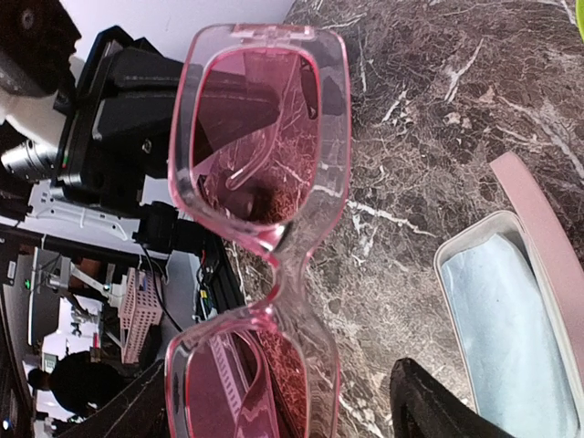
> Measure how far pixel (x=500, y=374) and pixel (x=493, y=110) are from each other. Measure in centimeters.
18.7 cm
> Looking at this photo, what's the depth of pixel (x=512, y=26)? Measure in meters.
0.176 m
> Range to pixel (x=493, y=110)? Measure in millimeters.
192 mm
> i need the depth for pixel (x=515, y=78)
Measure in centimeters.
17.6 cm
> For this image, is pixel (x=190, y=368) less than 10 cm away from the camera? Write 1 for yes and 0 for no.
1
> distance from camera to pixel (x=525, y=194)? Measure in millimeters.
103 mm
